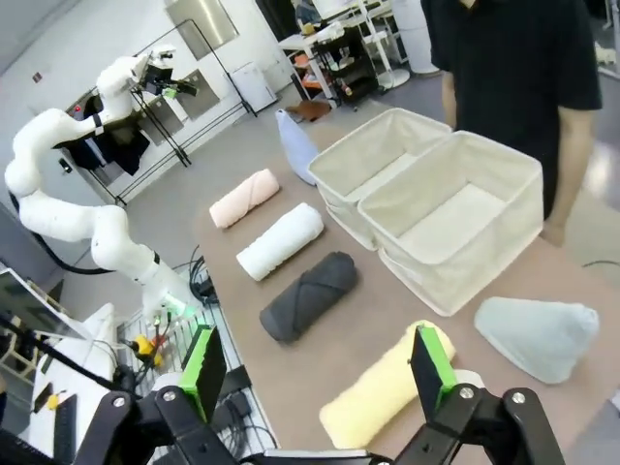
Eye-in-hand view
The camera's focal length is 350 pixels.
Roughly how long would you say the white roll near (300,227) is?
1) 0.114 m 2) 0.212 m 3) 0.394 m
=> 2)
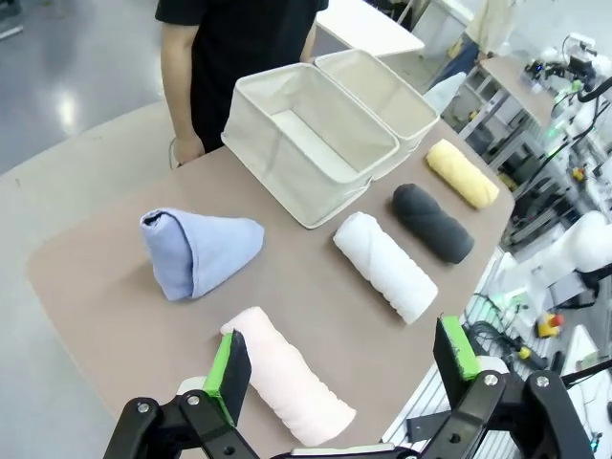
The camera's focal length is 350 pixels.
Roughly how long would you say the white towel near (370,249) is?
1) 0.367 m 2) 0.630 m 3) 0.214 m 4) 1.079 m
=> 3)
